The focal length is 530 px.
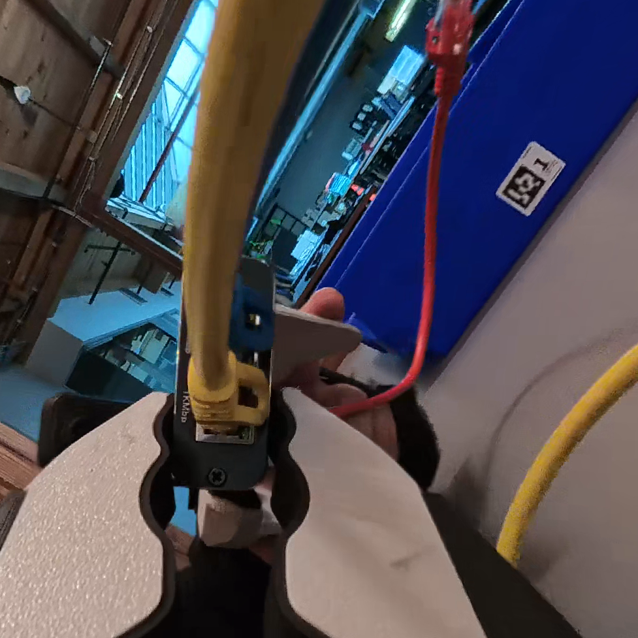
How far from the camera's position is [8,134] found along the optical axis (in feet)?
14.39

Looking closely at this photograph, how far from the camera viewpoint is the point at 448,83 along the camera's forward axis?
21.8cm

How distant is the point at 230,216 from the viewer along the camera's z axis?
0.222ft

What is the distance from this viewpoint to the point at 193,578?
0.32 m

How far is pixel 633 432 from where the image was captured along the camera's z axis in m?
0.21

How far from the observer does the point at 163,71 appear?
213.50 inches

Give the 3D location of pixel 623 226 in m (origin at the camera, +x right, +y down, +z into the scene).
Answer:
(0.154, -0.040, 0.333)

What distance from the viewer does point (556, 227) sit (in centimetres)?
41.8

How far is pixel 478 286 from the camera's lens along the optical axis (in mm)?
439

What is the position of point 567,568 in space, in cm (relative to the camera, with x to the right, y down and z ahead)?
(8.5, 9.0, 18.9)

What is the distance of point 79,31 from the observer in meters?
4.28
